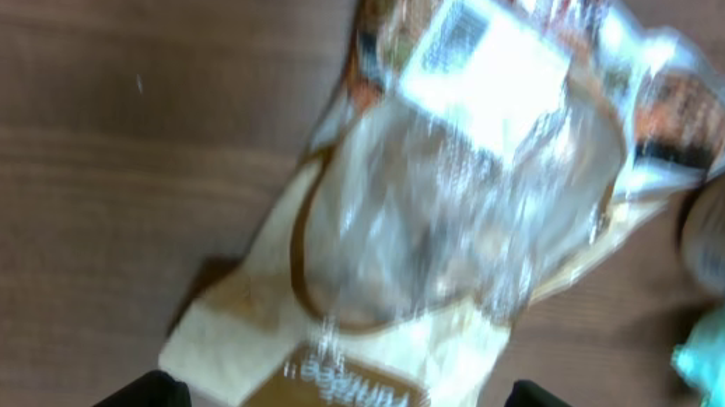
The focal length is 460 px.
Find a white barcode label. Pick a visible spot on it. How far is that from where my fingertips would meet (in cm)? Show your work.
Where the fingertips would meet: pixel (337, 398), depth ≈ 9.5 cm
White barcode label: pixel (484, 74), depth ≈ 15.2 cm
Forward = object depth − fingertip depth = 15.2 − 9.5 = 5.7 cm
Right of the fingertips ≈ 4.9 cm
Down from the fingertips ≈ -8.8 cm
Straight-line distance = √(forward² + right² + down²) = √(5.7² + 4.9² + (-8.8)²) = 11.6 cm
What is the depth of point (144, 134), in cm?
18.5
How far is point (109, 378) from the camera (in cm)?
22.7
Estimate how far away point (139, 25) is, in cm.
17.0
